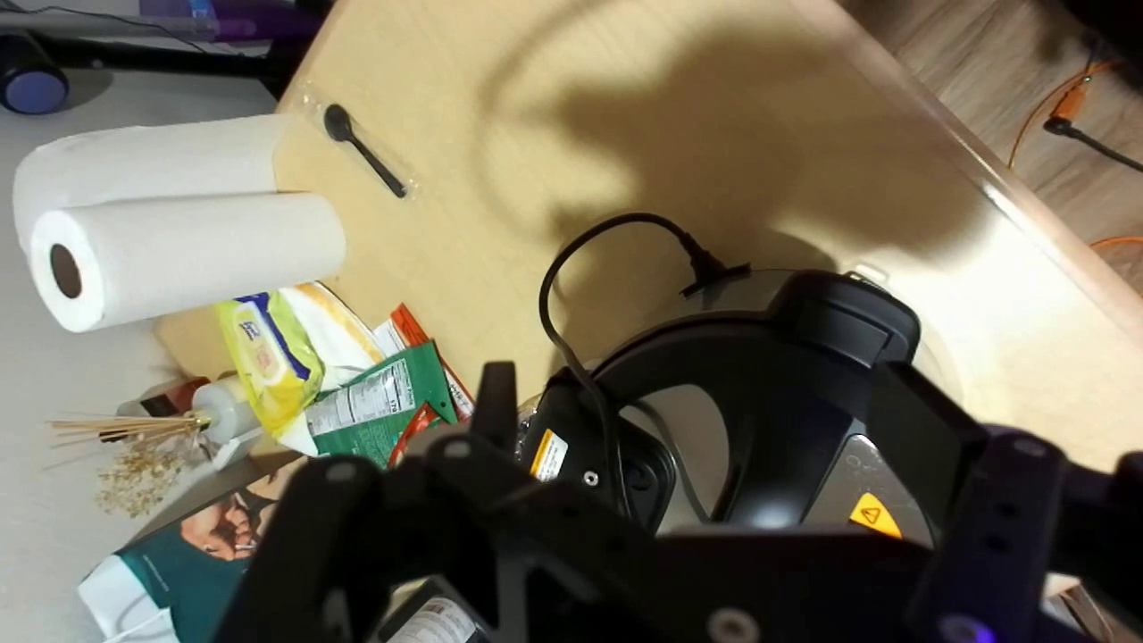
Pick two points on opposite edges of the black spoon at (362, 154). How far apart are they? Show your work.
True span ≈ 12.3 cm
Edges: (326, 108), (392, 192)
Span in pixels = √((392 - 326)² + (192 - 108)²) = 107 px
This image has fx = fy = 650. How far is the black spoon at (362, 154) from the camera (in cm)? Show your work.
Depth = focal length × true span / span in pixels = 650 × 12.3 / 107 = 74.7 cm
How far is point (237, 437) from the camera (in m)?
0.857
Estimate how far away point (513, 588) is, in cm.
9.8
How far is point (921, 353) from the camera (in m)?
0.557
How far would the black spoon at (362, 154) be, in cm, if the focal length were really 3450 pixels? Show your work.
Depth = focal length × true span / span in pixels = 3450 × 12.3 / 107 = 396.6 cm
